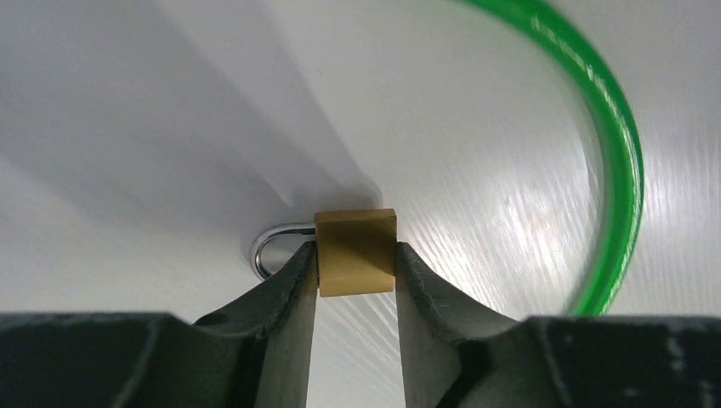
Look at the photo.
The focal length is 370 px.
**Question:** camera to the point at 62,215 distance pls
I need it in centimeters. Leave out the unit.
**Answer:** 12.1

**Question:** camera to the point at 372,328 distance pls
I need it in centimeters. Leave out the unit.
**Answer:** 18.3

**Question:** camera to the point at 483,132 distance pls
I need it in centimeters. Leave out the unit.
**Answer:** 14.3

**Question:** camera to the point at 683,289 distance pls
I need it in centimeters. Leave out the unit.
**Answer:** 23.8

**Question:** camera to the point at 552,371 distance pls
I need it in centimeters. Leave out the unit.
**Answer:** 3.4

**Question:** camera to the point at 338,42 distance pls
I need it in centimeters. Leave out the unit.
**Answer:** 11.5

